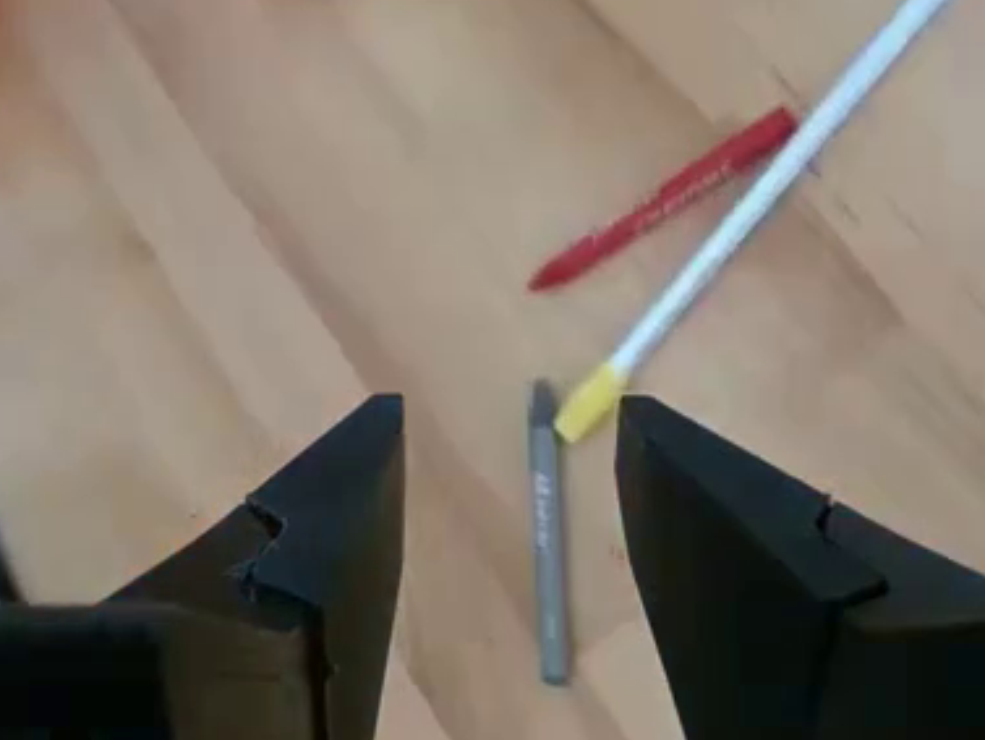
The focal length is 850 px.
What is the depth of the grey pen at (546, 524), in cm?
25.0
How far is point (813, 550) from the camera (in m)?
0.066
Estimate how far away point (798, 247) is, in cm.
22.8
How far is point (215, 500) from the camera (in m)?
0.318
